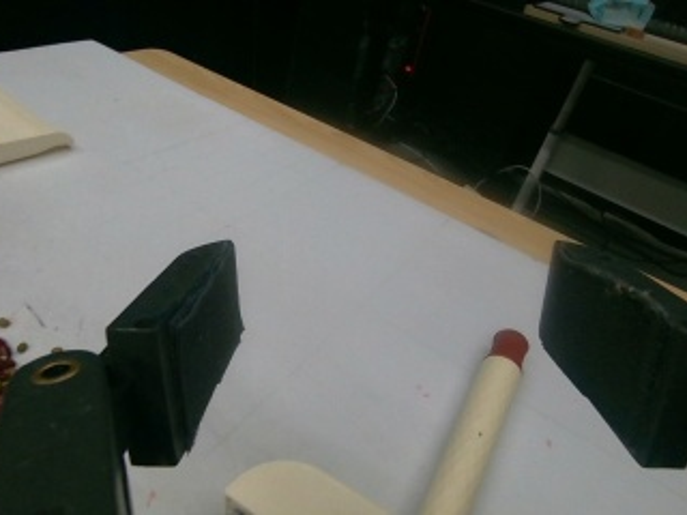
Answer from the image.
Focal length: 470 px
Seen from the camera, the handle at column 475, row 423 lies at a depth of 9.3 in.
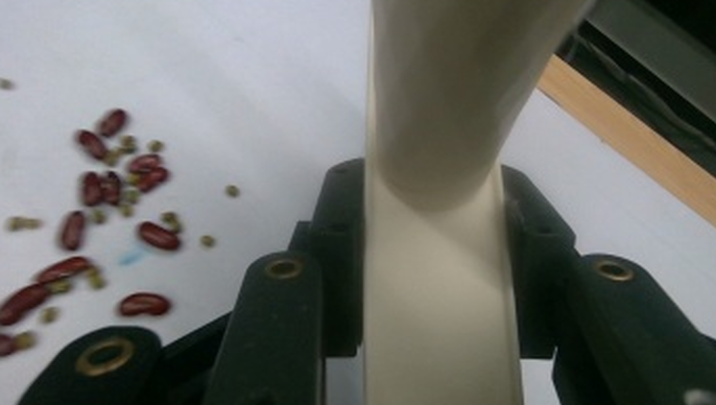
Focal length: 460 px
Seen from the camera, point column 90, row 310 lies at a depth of 6.4 in.
